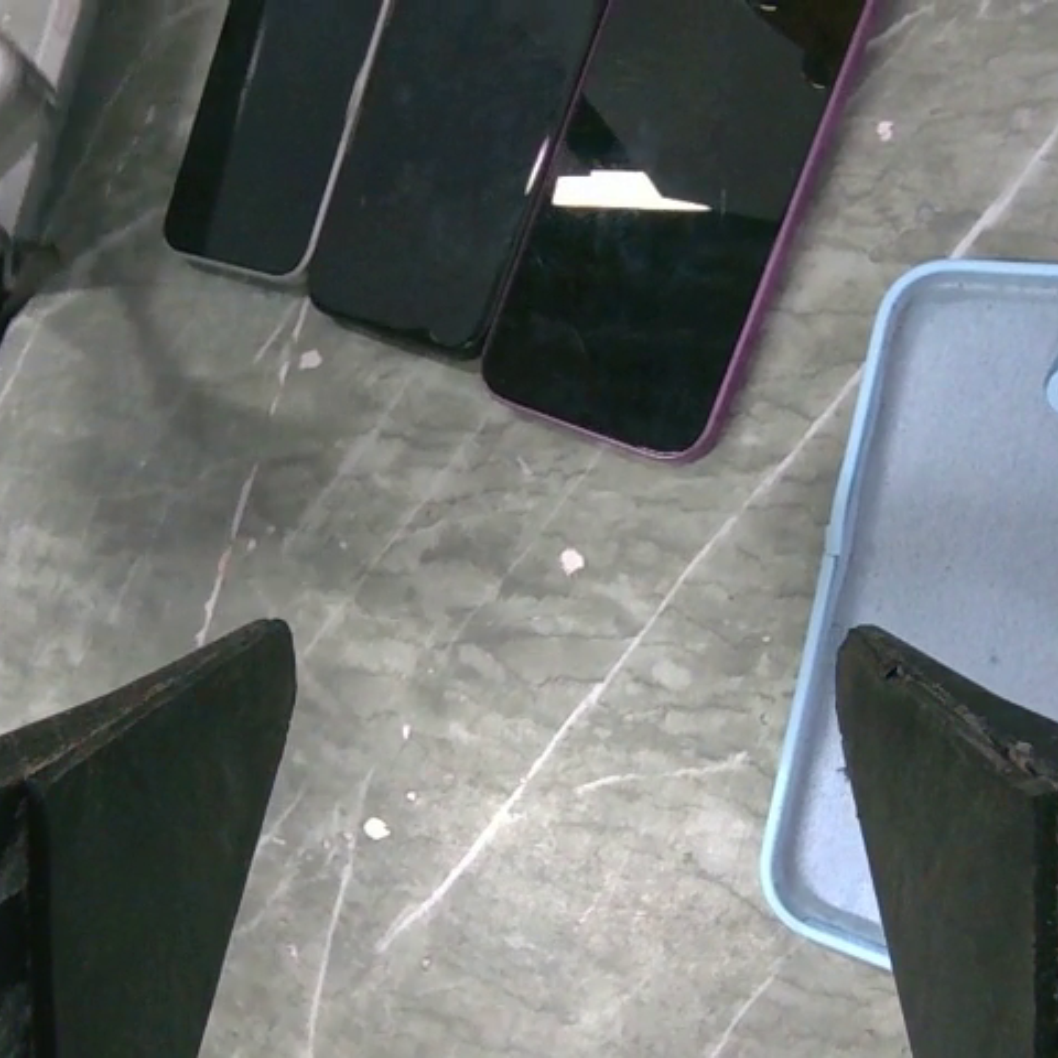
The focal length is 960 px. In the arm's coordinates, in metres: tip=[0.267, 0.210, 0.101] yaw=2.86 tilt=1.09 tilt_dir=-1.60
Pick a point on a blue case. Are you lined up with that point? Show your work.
Blue case: at (1028, 541)
Going straight down, the gripper lands at: (746, 657)
Error right in the image ~ 0.063 m
Error up in the image ~ 0.023 m
Image right, in the arm's axes = (cos(yaw), sin(yaw)) = (cos(2.86), sin(2.86)) = (-0.961, 0.278)
Image up, in the arm's axes = (-sin(yaw), cos(yaw)) = (-0.278, -0.961)
Move = error right * image right + error up * image up = 0.063 * (-0.961, 0.278) + 0.023 * (-0.278, -0.961) = (-0.067, -0.005) m
Target = tip + move = (0.267, 0.210) + (-0.067, -0.005) = (0.200, 0.205) m
Length of the move = sqrt((-0.067)**2 + (-0.005)**2) = 0.067 m
Lined up (within 0.02 m)? 0.067 >= 0.02, so no
